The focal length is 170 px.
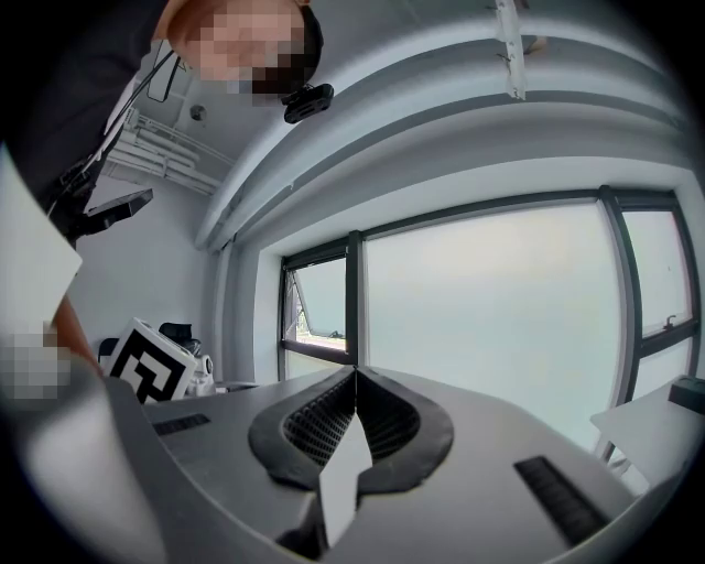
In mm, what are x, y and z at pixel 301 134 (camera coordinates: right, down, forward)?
(-275, -739, 657)

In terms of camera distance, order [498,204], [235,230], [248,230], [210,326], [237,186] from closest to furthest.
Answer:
[498,204] → [237,186] → [235,230] → [248,230] → [210,326]

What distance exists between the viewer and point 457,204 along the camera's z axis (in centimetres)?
78.4

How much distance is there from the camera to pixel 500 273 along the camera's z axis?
71.0cm

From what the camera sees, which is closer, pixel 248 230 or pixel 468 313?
pixel 468 313

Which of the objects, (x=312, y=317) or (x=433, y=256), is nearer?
(x=433, y=256)

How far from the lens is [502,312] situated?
68.4 cm

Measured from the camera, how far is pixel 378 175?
2.570ft

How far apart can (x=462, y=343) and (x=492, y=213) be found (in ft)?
2.421

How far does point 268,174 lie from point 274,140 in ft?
0.910

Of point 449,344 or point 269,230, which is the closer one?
point 449,344

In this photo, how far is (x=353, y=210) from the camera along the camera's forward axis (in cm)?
89.4

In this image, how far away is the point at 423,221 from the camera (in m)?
0.917

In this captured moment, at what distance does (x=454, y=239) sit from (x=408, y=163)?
1.590 ft

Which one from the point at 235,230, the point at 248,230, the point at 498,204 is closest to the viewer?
the point at 498,204

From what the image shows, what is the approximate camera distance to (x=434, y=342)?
860 mm

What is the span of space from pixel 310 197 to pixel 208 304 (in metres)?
1.873

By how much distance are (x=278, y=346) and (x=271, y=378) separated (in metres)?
0.332

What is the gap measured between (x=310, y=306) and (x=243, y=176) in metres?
1.232

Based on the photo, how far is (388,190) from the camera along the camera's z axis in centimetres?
74.1

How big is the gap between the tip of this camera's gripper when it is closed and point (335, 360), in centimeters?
112.0

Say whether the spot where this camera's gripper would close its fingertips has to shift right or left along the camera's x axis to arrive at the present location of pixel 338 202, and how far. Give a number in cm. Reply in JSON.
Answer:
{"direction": "left", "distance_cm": 9.4}

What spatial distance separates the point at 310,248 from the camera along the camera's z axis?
144.5cm

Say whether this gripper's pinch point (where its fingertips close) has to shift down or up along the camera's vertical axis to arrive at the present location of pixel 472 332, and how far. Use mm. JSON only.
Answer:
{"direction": "down", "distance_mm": 212}

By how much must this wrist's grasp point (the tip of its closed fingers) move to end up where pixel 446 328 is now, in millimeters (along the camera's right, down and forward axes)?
(504, 205, 728)

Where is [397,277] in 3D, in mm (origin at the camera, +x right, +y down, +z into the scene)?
(258, -30, 1031)

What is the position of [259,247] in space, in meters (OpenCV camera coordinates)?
(-0.926, -0.332, 1.455)
